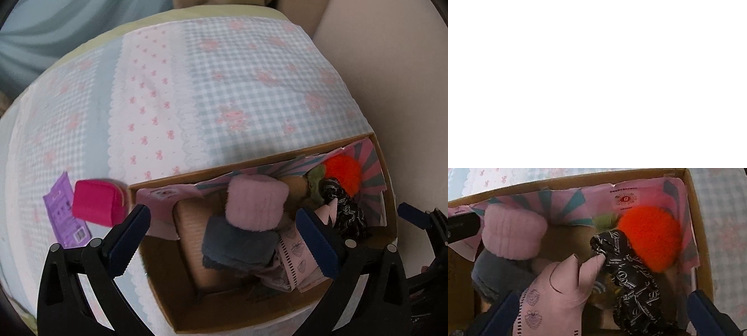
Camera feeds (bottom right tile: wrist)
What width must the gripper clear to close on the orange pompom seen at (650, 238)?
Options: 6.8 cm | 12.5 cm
6.8 cm
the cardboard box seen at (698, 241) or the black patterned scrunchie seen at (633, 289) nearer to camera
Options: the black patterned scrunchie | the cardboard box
the cardboard box
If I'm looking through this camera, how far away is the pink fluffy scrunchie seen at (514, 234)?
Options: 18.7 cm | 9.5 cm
18.7 cm
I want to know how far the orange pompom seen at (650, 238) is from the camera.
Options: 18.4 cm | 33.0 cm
18.4 cm
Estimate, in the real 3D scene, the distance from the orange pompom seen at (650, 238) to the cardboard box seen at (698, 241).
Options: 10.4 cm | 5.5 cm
5.5 cm
